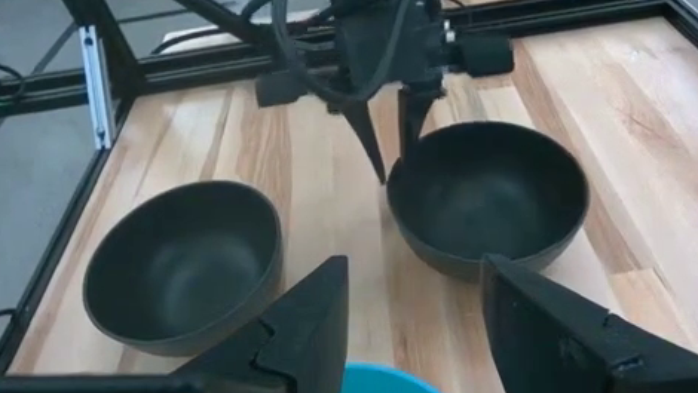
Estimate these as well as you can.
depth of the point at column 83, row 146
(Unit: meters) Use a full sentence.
The camera is separated from the point at column 83, row 146 by 0.675 meters.
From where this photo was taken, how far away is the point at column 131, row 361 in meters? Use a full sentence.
Measured from the camera, the point at column 131, row 361 is 0.395 meters away.
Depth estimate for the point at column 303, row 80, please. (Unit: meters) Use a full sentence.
The z-distance from the camera to the point at column 303, row 80 is 0.327 meters.
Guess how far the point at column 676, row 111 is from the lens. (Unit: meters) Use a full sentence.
The point at column 676, row 111 is at a depth of 0.489 meters.
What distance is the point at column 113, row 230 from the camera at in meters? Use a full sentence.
In this image, the depth of the point at column 113, row 230 is roughly 0.392 meters.
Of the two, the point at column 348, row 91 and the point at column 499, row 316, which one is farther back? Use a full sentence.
Of the two, the point at column 348, row 91 and the point at column 499, row 316, the farther is the point at column 348, row 91.
